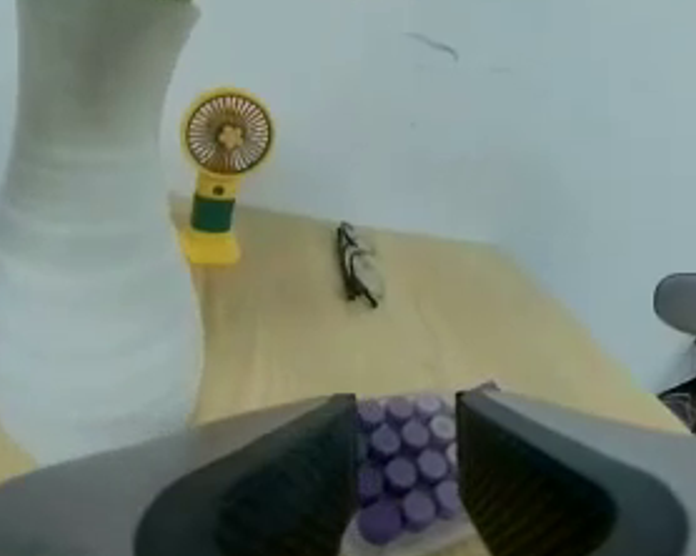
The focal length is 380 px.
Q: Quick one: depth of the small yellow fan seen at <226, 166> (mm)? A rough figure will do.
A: 295
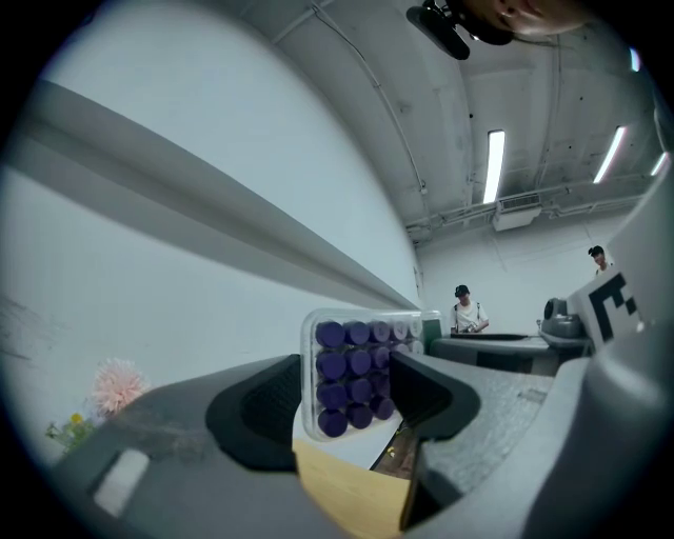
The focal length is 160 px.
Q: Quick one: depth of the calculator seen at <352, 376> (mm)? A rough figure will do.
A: 90
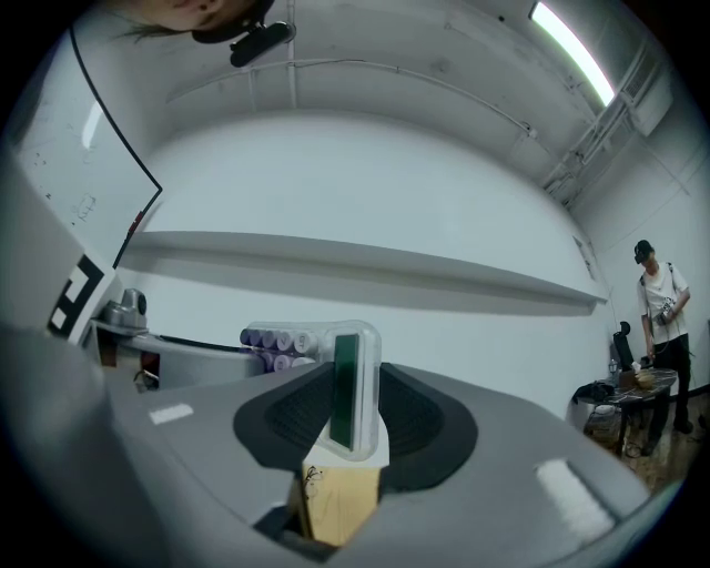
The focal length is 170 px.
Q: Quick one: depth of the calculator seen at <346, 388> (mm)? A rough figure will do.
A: 102
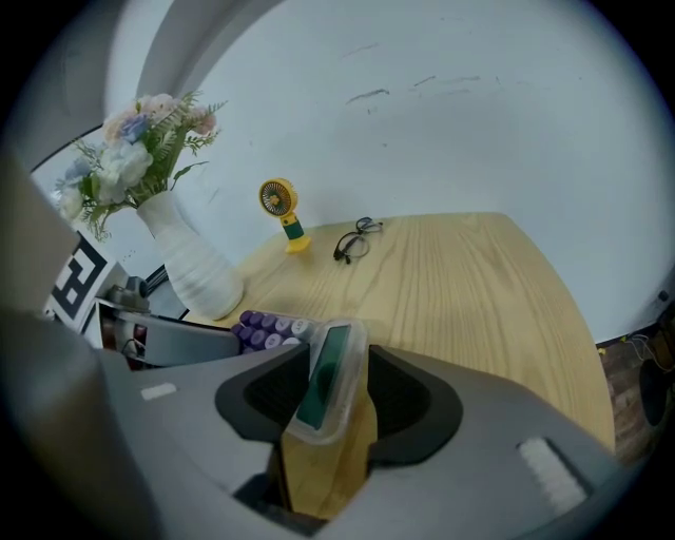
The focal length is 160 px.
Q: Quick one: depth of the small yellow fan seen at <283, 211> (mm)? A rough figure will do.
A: 291
